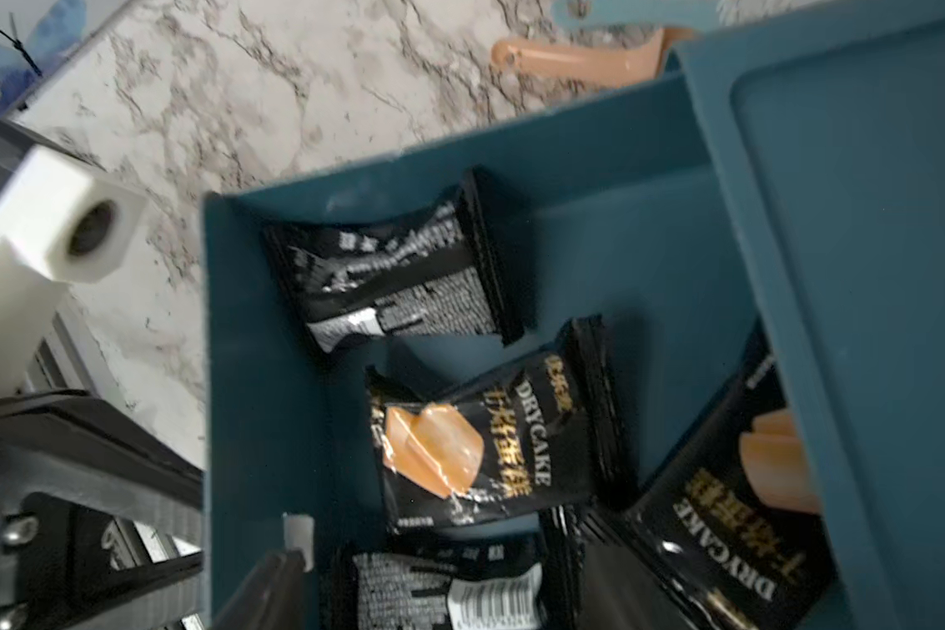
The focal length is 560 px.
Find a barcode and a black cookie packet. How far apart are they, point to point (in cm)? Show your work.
Barcode: pixel (489, 608), depth ≈ 15.3 cm
Black cookie packet: pixel (439, 629), depth ≈ 15.7 cm
Difference in the image plane ≈ 1.6 cm
Depth difference = 15.7 - 15.3 = 0.4 cm
Distance = sqrt(difference in the image plane^2 + depth difference^2) = sqrt(1.6^2 + 0.4^2) = 1.6 cm
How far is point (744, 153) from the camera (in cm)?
11.4
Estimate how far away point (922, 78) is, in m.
0.110
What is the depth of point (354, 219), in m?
0.176
